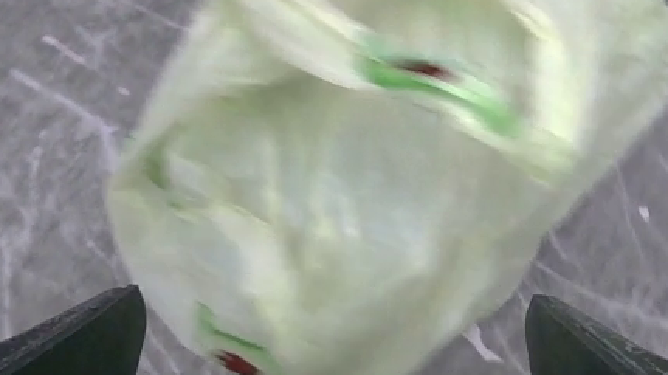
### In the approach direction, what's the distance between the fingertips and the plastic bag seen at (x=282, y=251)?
0.071 m

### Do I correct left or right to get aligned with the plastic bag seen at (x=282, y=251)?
Left

